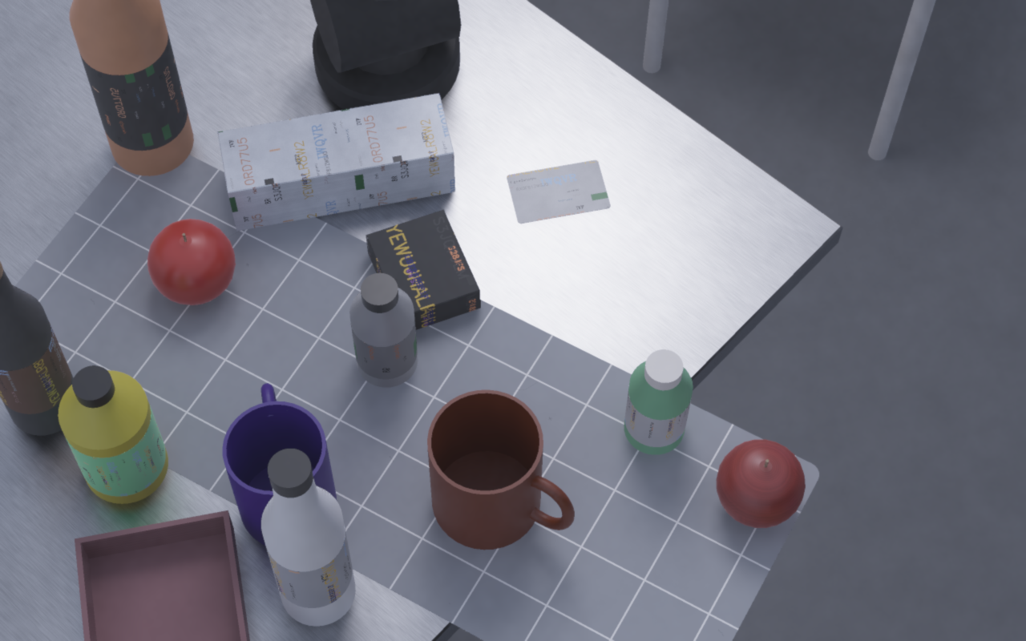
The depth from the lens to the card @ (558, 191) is 1.65 metres.
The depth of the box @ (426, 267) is 1.58 metres.
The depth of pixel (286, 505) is 1.28 metres.
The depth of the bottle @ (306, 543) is 1.32 metres.
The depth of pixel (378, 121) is 1.62 metres.
